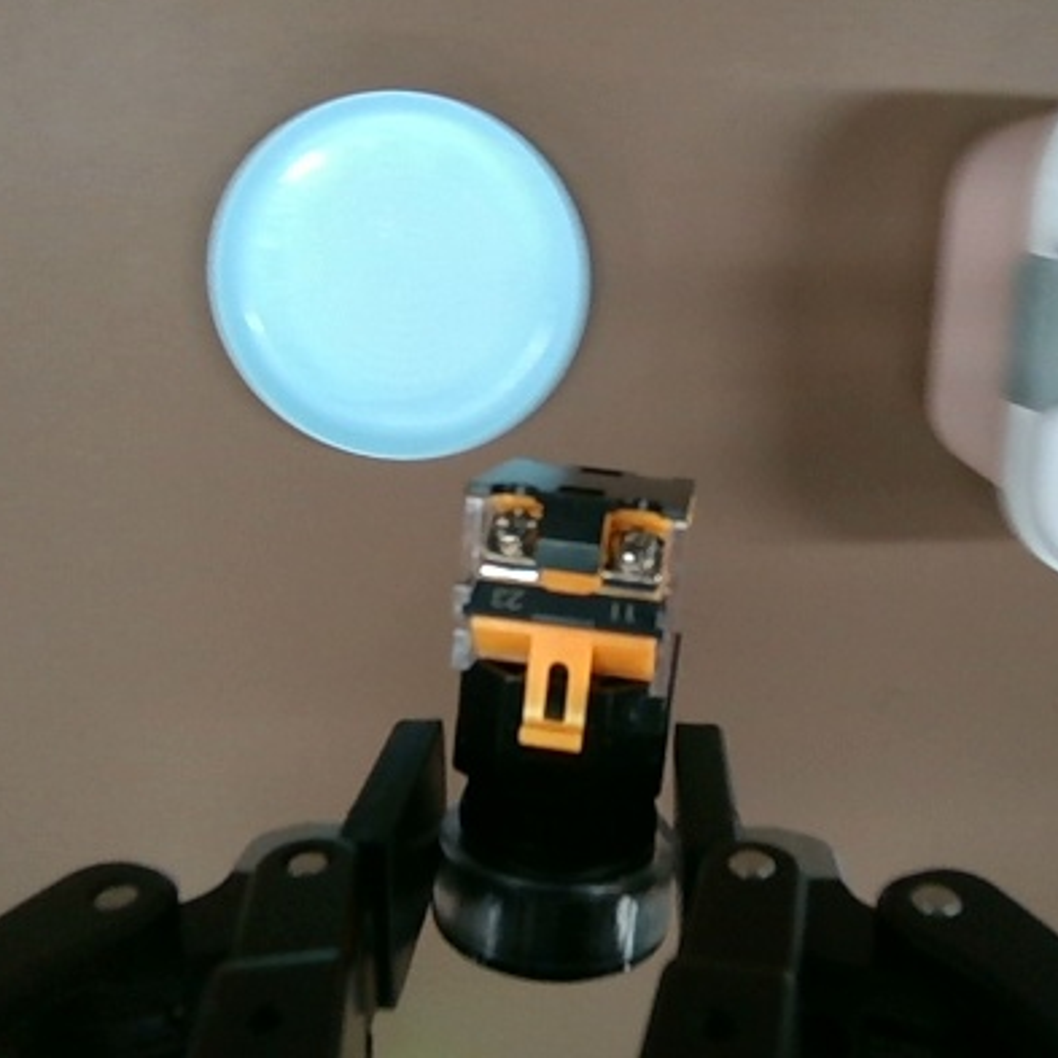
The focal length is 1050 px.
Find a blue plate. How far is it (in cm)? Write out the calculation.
Position in the image: (399, 243)
Endpoints: (208, 275), (588, 275)
Apparent size = 588 - 208 = 380 px
Physical size ≈ 18.9 cm
Distance = focal length × physical size / apparent size = 1050 × 18.9 / 380 = 52.2 cm
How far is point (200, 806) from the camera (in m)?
0.593
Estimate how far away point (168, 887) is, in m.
0.114
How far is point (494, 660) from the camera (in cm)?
14.4
